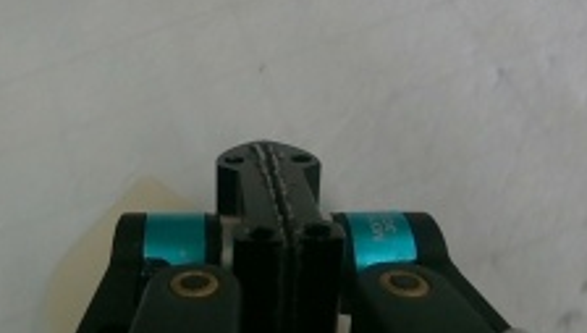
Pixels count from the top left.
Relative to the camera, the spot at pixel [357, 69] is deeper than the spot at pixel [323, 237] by 2.3 inches.
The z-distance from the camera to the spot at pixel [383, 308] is 2.4 inches.
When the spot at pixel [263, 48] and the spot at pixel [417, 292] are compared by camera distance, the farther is the spot at pixel [263, 48].
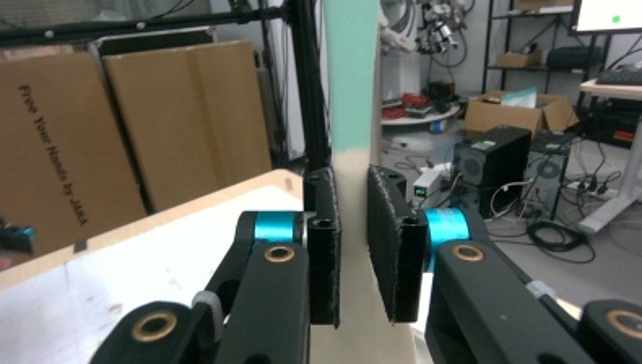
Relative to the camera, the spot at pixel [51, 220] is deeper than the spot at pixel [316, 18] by 14.5 inches.
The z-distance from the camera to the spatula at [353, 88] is 3.5 inches.
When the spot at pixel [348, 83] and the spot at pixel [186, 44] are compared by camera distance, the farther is the spot at pixel [186, 44].
